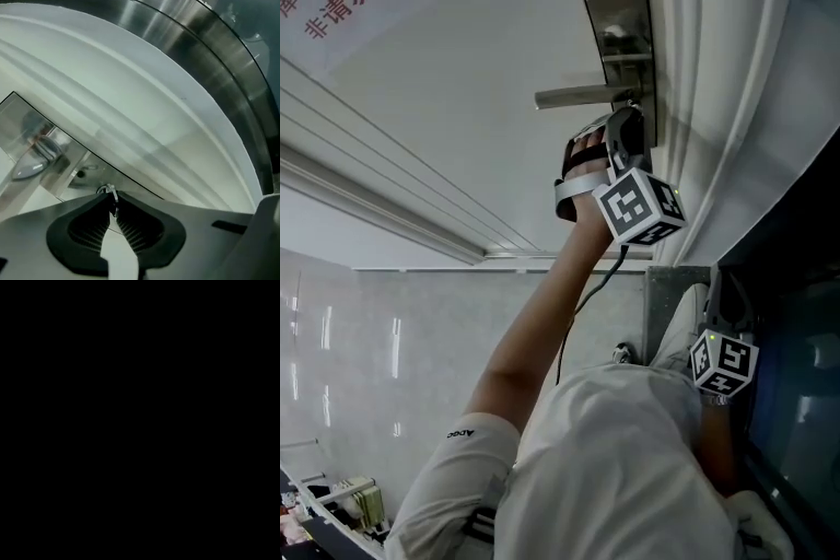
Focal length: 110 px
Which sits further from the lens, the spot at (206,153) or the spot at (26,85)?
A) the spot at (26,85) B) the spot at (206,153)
B
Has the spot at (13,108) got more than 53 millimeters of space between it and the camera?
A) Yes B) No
A
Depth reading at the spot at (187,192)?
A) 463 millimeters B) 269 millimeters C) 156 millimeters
C
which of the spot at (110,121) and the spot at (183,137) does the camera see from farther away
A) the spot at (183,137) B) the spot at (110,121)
A
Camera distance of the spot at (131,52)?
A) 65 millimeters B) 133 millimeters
B
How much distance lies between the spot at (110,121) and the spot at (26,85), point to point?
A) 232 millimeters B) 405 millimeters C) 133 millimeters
C
